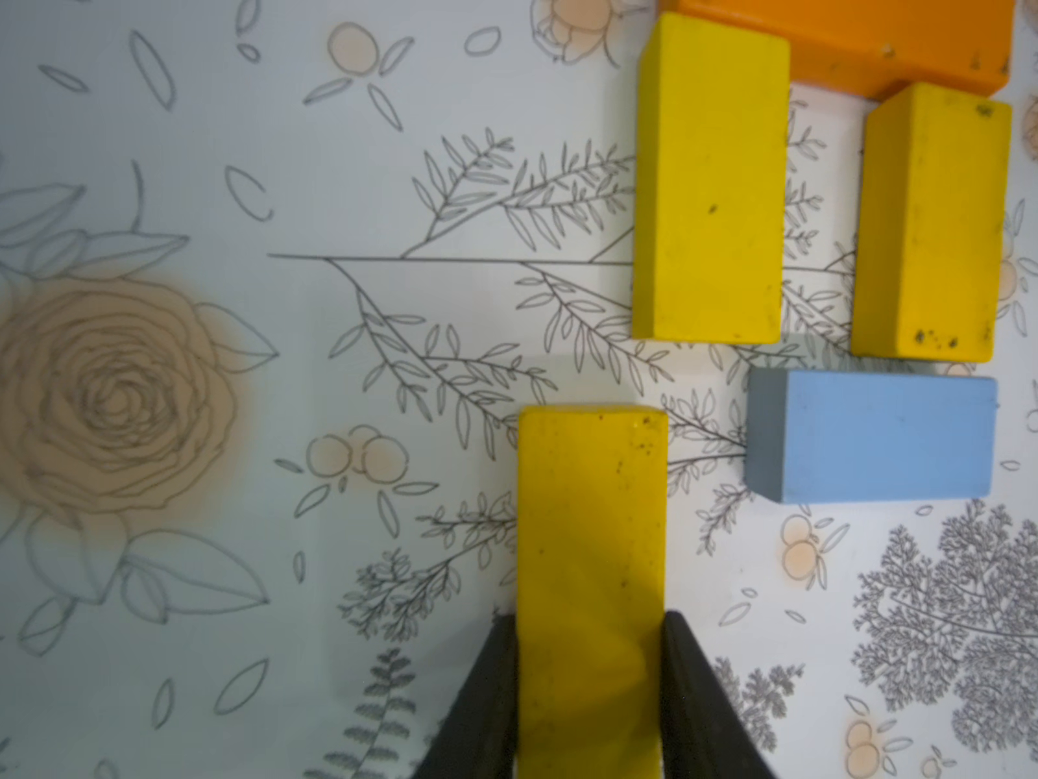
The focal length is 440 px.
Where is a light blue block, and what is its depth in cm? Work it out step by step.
Pixel: (872, 439)
Edge pixels: (746, 434), (994, 443)
Size in the image = √((994 - 746)² + (443 - 434)²) = 248 px
True size ≈ 6.2 cm
Distance from the camera = focal length × true size / size in the image = 440 × 6.2 / 248 = 11.0 cm
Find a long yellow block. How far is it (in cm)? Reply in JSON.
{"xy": [593, 514], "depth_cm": 8.4}
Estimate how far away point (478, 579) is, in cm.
9.7
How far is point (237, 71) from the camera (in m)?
0.083
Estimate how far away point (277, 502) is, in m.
0.087
